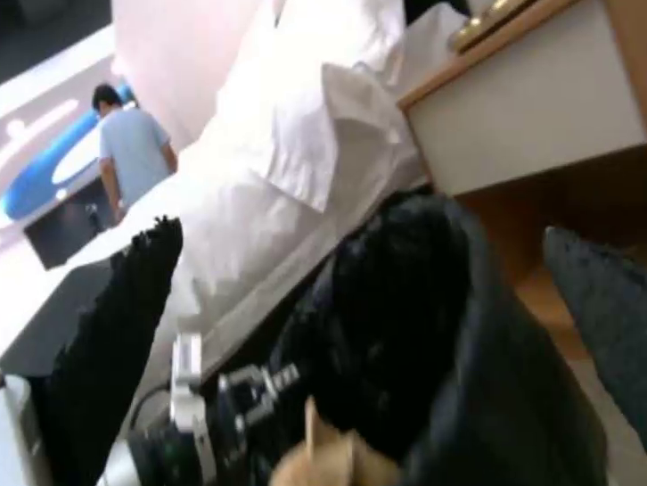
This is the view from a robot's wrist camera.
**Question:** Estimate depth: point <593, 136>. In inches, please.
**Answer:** 21.4 inches

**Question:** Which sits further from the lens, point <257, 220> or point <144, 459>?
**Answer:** point <257, 220>

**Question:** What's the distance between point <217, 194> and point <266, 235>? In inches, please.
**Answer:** 3.7 inches

